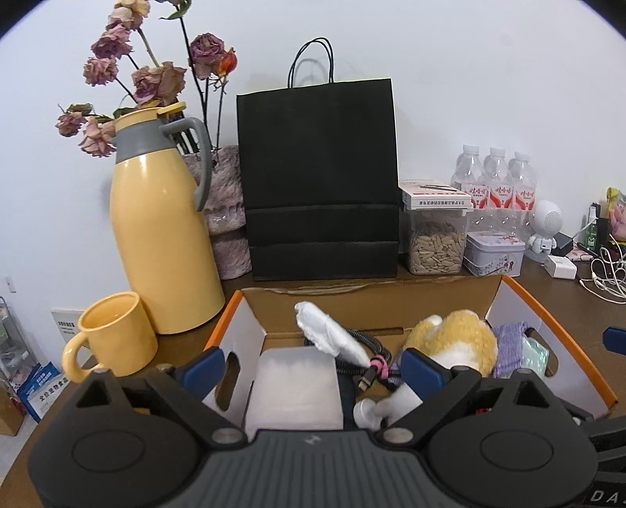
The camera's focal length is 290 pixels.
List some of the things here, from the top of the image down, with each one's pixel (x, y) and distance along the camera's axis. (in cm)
black paper bag: [318, 163], 42.7 cm
plastic water bottle: [524, 177], 44.6 cm
plastic water bottle: [469, 177], 47.1 cm
plastic water bottle: [500, 202], 46.5 cm
stone flower vase: [223, 211], 46.7 cm
white astronaut figurine: [547, 220], 44.9 cm
white plastic container: [436, 222], 43.5 cm
yellow thermos jug: [159, 226], 32.5 cm
white plastic container: [484, 254], 43.5 cm
open cardboard box: [255, 321], 34.1 cm
yellow mug: [119, 333], 28.4 cm
white plastic packet: [329, 337], 22.3 cm
plush toy: [461, 338], 19.7 cm
white plastic container: [294, 388], 19.2 cm
white plastic container: [369, 414], 21.2 cm

